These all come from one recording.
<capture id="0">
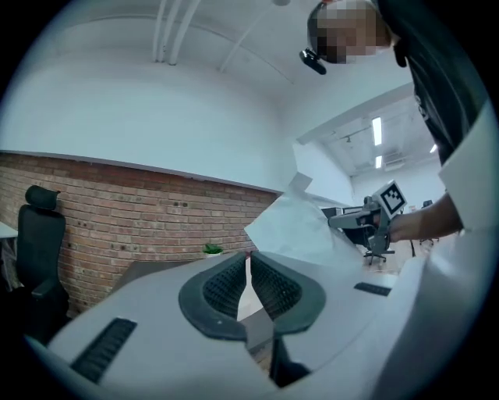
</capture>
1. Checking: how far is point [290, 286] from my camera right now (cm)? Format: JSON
{"estimate_cm": 6.2}
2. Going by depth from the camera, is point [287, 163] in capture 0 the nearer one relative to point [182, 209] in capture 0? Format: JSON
{"estimate": false}
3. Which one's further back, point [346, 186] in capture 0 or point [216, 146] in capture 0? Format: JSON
{"estimate": "point [346, 186] in capture 0"}
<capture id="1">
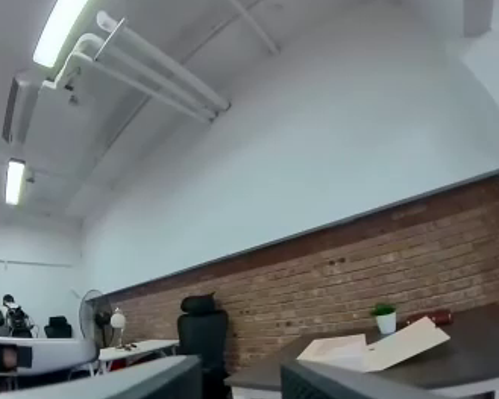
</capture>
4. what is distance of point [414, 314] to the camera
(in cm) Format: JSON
{"estimate_cm": 98.2}
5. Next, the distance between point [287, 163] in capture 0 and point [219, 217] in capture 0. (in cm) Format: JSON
{"estimate_cm": 102.6}
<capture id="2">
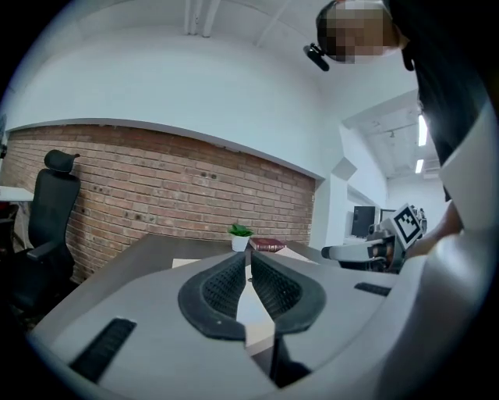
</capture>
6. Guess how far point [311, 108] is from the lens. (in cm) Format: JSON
{"estimate_cm": 113.0}
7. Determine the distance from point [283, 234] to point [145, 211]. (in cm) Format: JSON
{"estimate_cm": 110.0}
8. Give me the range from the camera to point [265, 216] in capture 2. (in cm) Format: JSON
{"estimate_cm": 96.4}
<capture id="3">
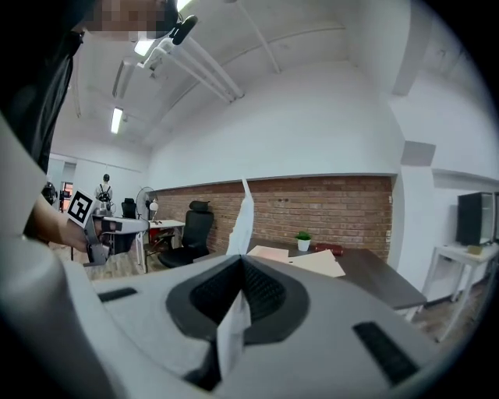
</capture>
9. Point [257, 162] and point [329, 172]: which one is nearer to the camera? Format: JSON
{"estimate": "point [329, 172]"}
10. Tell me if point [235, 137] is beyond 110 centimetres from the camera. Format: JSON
{"estimate": true}
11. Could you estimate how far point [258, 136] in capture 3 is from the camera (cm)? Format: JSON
{"estimate_cm": 128.9}
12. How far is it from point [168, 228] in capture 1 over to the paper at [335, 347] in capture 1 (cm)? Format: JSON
{"estimate_cm": 189.9}
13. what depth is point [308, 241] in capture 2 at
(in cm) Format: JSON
{"estimate_cm": 117.8}
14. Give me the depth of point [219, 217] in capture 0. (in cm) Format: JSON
{"estimate_cm": 104.5}
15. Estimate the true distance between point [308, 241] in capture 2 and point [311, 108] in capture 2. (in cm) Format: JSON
{"estimate_cm": 156.4}
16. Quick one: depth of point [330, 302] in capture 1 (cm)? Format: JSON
{"estimate_cm": 133.0}
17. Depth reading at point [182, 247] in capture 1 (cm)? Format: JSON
{"estimate_cm": 206.2}
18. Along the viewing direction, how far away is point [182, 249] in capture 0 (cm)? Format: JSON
{"estimate_cm": 81.1}
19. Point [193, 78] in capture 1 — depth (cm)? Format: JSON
{"estimate_cm": 189.5}
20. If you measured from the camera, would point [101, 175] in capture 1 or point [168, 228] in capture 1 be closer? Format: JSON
{"estimate": "point [168, 228] in capture 1"}
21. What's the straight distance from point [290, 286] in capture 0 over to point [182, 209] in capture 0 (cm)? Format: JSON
{"estimate_cm": 98.9}
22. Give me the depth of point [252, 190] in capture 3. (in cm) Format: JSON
{"estimate_cm": 142.3}
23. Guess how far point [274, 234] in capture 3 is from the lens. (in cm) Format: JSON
{"estimate_cm": 123.1}
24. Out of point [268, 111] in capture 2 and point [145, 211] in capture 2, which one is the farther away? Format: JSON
{"estimate": "point [268, 111] in capture 2"}
